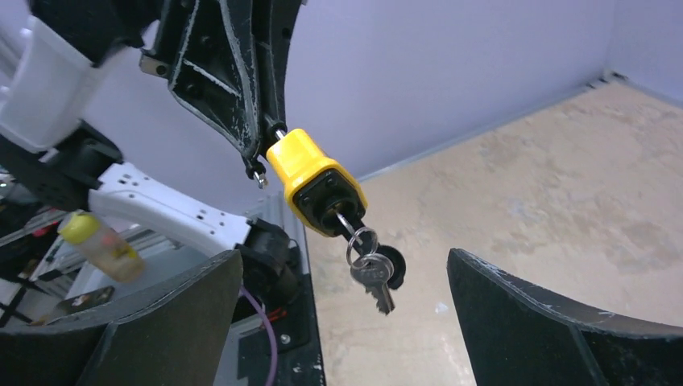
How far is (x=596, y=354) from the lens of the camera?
0.059 metres

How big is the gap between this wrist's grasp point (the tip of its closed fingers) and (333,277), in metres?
0.454

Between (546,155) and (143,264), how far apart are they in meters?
0.868

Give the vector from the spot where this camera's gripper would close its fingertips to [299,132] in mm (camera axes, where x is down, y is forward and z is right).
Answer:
(-57, 16, -21)

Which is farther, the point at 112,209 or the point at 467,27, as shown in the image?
the point at 467,27

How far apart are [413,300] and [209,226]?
305 mm

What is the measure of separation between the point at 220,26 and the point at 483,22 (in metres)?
0.619

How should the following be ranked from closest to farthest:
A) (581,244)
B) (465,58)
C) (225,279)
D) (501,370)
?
(501,370), (225,279), (581,244), (465,58)

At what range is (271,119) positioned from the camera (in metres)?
0.189

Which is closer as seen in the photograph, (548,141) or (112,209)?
(112,209)

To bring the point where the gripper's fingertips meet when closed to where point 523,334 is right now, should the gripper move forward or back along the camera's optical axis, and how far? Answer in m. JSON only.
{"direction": "back", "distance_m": 0.065}

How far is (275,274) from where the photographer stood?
50.1 centimetres

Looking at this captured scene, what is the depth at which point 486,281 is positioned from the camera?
10.6 cm

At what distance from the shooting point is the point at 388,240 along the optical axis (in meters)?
0.605

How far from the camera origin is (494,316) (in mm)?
100

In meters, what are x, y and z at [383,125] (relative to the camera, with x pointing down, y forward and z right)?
(-0.156, 0.760, 0.078)

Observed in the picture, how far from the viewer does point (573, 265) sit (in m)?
0.462

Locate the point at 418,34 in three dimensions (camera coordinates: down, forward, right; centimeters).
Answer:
(-31.1, 66.0, 13.3)

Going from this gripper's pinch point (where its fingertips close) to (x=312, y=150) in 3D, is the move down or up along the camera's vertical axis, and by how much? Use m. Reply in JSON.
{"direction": "up", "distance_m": 0.047}

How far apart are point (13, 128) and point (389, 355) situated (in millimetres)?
510

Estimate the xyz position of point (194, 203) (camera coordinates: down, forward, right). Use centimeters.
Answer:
(0.7, 48.3, -21.3)

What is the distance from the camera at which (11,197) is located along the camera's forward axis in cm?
125.5

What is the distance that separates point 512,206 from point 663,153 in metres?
0.243

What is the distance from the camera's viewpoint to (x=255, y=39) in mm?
202

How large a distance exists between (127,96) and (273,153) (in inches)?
24.57

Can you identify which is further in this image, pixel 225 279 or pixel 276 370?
pixel 276 370

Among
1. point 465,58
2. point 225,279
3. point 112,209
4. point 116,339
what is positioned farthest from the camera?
point 465,58
